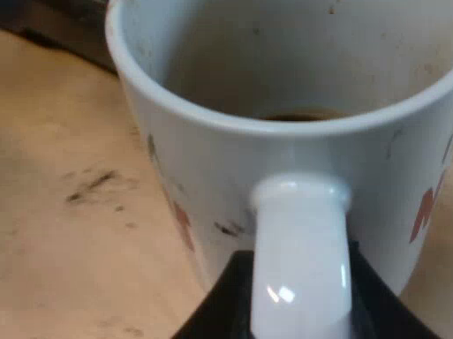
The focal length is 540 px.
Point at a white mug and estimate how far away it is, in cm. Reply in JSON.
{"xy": [230, 35], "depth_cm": 15.7}
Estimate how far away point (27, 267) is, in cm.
29.8
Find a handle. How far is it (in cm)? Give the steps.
Pixel: (301, 290)
Opposite edges: (253, 270), (349, 270)
Size in the image = 349 − 253 = 96 px
Actual size ≈ 1.5 cm
Distance from the camera = focal length × actual size ÷ size in the image = 540 × 1.5 ÷ 96 = 8.4 cm
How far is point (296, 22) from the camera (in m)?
0.160
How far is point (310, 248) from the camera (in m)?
0.088
